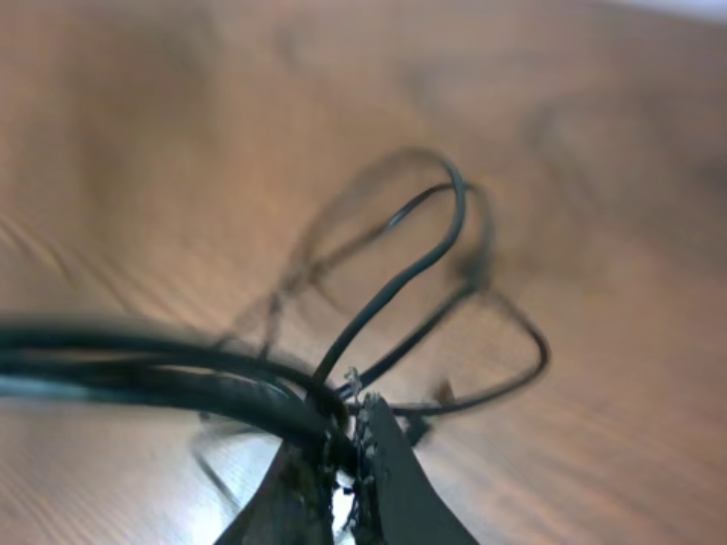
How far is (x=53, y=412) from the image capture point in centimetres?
37.6

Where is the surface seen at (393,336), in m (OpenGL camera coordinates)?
(0.019, -0.042, -0.322)

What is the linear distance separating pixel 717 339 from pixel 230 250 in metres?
0.307

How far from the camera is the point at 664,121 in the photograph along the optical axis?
30.1cm

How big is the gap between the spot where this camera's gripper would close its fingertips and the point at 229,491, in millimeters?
280

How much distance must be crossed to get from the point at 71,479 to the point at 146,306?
0.476 ft

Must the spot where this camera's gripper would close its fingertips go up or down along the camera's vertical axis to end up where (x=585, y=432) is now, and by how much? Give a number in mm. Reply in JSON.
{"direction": "down", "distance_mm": 57}

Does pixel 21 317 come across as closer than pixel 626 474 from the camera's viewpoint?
No

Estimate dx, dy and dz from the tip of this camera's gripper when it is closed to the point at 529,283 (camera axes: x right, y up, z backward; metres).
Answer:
(0.107, 0.028, -0.212)

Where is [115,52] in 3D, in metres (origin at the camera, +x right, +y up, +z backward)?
(-0.214, 0.190, -0.409)

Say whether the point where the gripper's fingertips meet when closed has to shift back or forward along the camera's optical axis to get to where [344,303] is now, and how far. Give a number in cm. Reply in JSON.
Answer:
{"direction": "forward", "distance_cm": 23.7}

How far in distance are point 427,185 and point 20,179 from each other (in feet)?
1.173

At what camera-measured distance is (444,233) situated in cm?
32.3

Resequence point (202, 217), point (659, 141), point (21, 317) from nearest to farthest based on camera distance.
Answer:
point (659, 141) → point (202, 217) → point (21, 317)

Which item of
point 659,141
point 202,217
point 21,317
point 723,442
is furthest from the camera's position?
point 21,317

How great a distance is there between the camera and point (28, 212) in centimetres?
40.9

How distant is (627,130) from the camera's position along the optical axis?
305mm

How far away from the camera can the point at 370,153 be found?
1.122 ft

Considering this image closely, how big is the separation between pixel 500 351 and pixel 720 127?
0.594 feet

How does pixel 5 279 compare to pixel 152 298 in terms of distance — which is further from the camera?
pixel 5 279

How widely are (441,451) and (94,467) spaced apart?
0.856 ft

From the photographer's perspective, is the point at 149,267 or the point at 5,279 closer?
the point at 149,267

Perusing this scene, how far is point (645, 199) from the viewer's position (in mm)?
298

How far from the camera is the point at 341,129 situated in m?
0.349

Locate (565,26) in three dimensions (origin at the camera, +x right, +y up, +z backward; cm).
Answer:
(13.0, 15.9, -32.2)

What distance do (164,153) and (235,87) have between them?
7.7cm

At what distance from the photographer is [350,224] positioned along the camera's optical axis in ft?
1.110
